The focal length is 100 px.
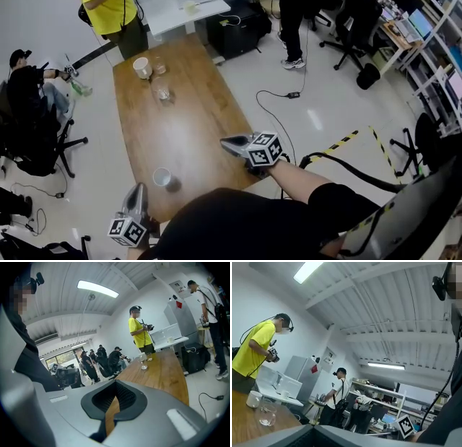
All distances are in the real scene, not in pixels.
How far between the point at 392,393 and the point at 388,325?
82.01 inches

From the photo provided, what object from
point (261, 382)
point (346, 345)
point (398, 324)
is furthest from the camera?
point (346, 345)

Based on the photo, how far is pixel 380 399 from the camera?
11.476 feet

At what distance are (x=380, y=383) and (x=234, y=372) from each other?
5.125m

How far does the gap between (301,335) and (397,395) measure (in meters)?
3.296

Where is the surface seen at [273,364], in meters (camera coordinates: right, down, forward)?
(-1.457, 0.163, 1.680)

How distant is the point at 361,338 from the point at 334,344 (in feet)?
2.570

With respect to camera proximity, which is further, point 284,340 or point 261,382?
point 284,340

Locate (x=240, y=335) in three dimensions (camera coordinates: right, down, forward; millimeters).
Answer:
(-1833, -454, 1202)

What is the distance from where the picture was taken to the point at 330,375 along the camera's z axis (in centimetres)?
285.8

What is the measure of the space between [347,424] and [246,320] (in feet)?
9.891

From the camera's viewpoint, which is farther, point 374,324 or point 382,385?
point 382,385

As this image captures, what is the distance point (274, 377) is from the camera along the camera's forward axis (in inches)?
50.16

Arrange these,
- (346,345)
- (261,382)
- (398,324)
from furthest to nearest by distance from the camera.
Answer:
(346,345), (398,324), (261,382)

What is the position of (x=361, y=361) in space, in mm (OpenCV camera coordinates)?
(590, 300, 4388)

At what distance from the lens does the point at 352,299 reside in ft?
6.950

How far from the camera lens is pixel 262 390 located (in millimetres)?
801

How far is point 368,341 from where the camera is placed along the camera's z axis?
2.876 m

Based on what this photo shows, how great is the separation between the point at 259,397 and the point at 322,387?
2.238m

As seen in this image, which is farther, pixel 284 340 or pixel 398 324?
pixel 398 324

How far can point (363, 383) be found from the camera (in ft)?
11.979

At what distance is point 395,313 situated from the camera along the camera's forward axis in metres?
2.084

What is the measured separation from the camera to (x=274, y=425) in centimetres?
39.6
